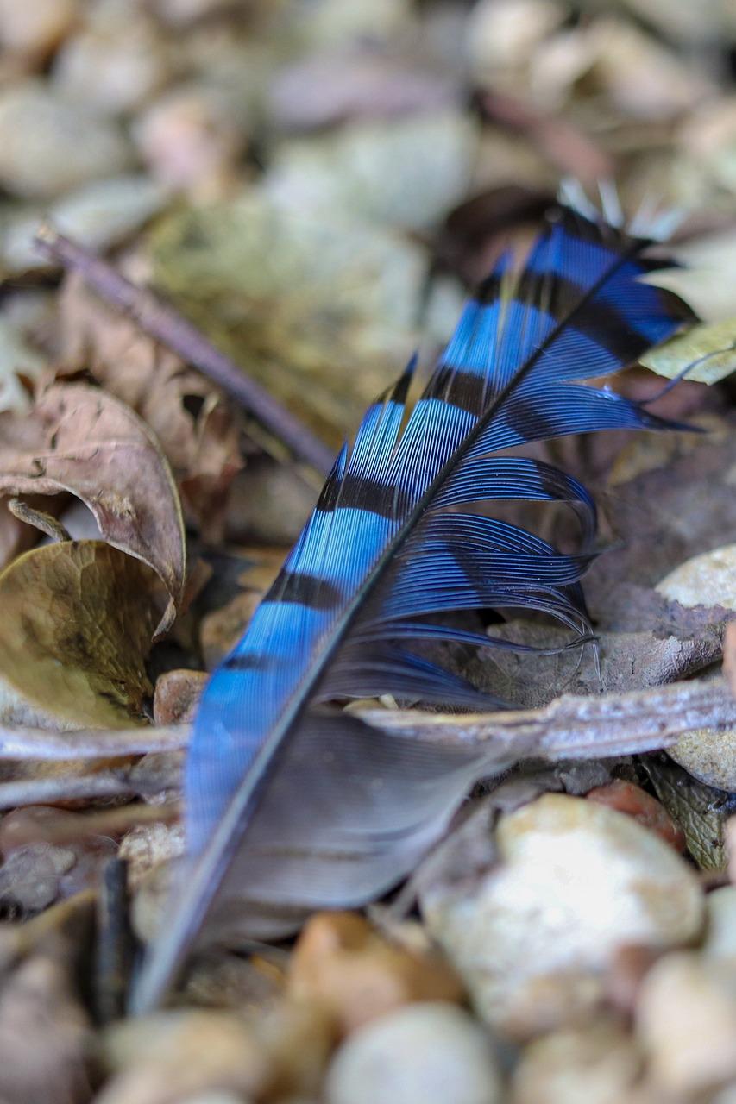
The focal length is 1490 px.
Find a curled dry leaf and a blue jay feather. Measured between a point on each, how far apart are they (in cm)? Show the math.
Curled dry leaf: at (157, 398), depth ≈ 18.2 cm
Blue jay feather: at (401, 590), depth ≈ 15.1 cm
Gap across the image ≈ 3.7 cm
Depth gap = 18.2 − 15.1 = 3.1 cm
Total distance = √(gap across the image² + depth gap²) = √(3.7² + 3.1²) = 4.8 cm
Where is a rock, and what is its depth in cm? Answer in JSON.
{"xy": [560, 911], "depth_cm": 13.1}
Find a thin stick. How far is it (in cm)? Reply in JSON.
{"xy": [184, 345], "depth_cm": 18.5}
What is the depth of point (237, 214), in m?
0.227
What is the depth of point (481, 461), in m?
0.163
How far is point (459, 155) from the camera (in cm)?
23.5
